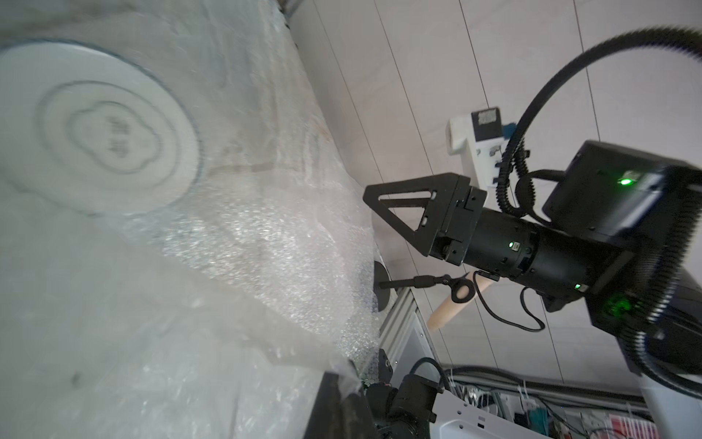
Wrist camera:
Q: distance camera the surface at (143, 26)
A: 30cm
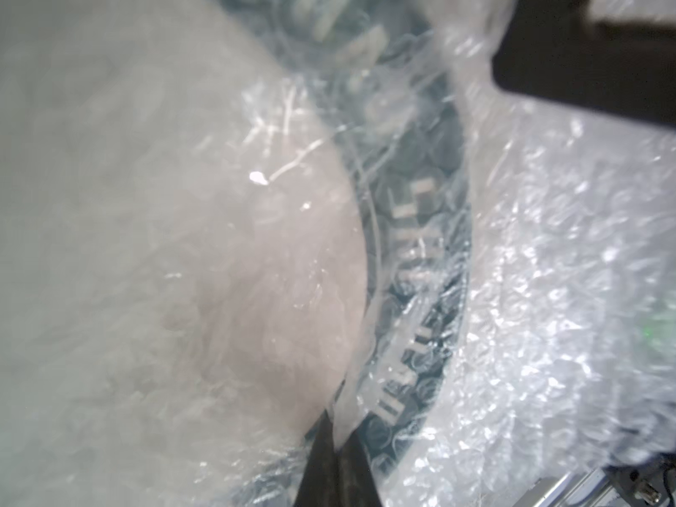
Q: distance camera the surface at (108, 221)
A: 7cm
